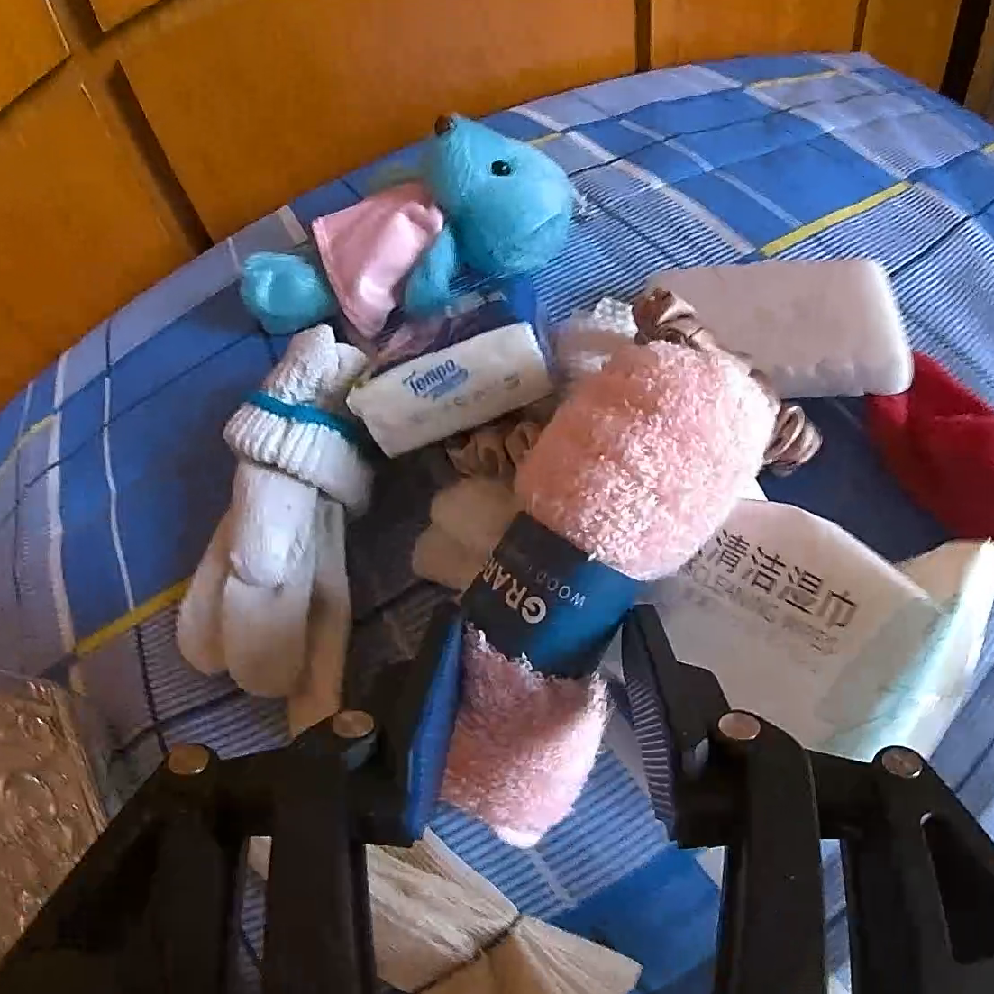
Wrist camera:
For a robot that picked up the blue plush toy, which way would it carry it to reach the red sock roll, left or right in the frame? Right.
For horizontal centring in the photo, must the white sponge-like block at 800,332 travel left or right? Left.
To get to the tissue pack in this view, which way must the white sponge-like block at 800,332 slide, left or right? Left.
Taking the red sock roll as the fixed target, in which direction, right or left, must the rolled pink towel at 638,467 travel within the frame? Right.
Vertical direction only, in the image: which way is the blue plush toy from the rolled pink towel at 638,467, up or down? Up.
To get to the tissue pack, does the blue plush toy need to travel up or down in the frame? Down.
does moving the white sponge-like block at 800,332 to the rolled pink towel at 638,467 mean bringing it closer to the camera or farther from the camera? Closer.
